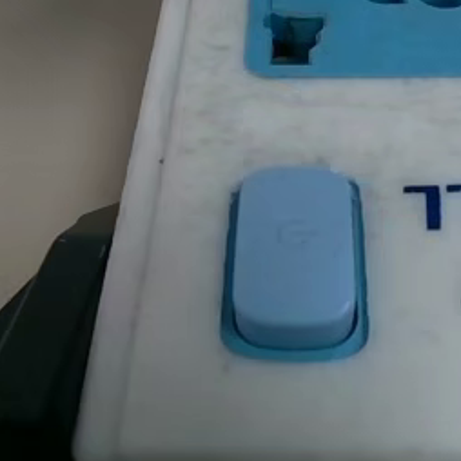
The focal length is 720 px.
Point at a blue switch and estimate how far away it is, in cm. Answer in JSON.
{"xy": [294, 262], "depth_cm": 6.2}
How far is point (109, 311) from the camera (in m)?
0.063
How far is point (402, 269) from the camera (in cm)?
6.4
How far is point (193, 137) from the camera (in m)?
0.075
